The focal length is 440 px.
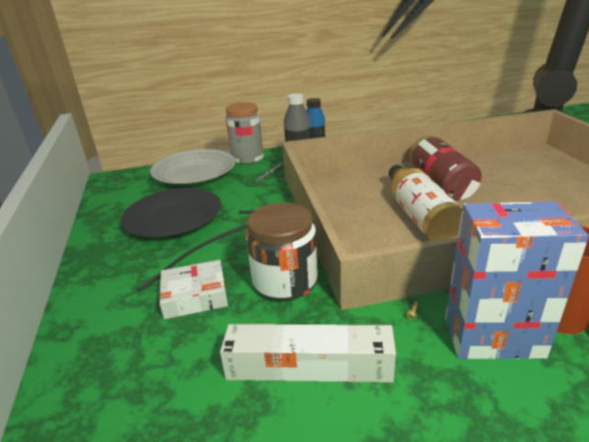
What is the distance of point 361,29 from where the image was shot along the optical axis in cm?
118.1

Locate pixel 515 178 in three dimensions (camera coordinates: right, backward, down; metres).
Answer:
(0.422, -0.827, -0.082)

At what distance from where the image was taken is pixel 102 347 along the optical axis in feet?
1.731

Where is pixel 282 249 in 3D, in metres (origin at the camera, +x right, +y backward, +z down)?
(-0.014, -0.528, 0.033)

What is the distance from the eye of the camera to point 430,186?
2.223 feet

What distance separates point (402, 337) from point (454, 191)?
33.5 cm

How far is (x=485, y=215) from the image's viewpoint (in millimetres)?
424

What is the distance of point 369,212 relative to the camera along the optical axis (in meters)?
0.750

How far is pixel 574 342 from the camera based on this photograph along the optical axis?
48.4 centimetres

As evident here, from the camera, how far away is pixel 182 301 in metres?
0.554

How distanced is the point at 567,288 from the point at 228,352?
33.9 centimetres

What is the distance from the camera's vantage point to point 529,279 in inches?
16.30

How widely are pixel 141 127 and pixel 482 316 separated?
0.993 m

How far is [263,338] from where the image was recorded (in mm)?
463

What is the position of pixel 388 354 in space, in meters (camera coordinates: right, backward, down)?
(0.094, -0.435, 0.132)
